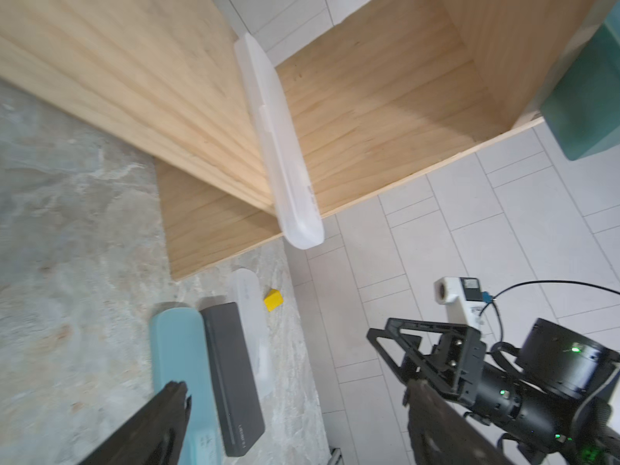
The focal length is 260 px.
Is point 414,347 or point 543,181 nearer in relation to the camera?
point 414,347

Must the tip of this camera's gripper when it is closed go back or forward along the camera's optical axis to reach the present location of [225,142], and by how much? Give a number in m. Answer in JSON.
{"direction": "forward", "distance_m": 0.102}

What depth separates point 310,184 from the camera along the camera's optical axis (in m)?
0.296

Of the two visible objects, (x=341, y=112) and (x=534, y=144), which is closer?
(x=341, y=112)

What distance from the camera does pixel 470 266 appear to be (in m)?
0.637

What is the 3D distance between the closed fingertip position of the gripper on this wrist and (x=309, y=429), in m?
0.560

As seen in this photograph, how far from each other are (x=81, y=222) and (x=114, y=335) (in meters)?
0.119

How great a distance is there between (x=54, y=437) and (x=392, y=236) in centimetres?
68.6

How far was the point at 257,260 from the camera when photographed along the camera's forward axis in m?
0.571

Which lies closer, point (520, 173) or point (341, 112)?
point (341, 112)

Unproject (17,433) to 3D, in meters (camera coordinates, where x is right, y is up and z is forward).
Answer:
(-0.218, -0.140, 0.177)

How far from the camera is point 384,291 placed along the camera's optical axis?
0.698 metres

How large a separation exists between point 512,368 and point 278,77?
0.437 m

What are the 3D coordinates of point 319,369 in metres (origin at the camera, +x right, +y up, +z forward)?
(0.024, -0.365, 0.728)

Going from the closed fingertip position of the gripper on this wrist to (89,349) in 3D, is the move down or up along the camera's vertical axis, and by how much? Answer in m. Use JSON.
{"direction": "down", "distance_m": 0.050}

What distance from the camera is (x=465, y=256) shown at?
64.5 centimetres

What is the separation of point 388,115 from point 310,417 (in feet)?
1.876

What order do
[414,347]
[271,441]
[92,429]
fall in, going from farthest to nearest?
[271,441]
[414,347]
[92,429]

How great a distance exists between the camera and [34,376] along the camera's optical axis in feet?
0.642

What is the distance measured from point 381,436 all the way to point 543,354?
0.505 meters

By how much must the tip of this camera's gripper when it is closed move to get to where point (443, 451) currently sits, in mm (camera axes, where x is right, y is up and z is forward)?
(41, -1, -22)

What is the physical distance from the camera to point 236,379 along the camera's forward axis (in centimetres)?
37.9

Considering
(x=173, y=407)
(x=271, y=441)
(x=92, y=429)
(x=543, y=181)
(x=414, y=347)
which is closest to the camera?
(x=173, y=407)

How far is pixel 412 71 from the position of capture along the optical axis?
272mm

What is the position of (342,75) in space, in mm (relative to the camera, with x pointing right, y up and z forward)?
(36, 165, 304)

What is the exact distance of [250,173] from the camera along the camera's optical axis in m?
0.218

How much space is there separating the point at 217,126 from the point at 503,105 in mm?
226
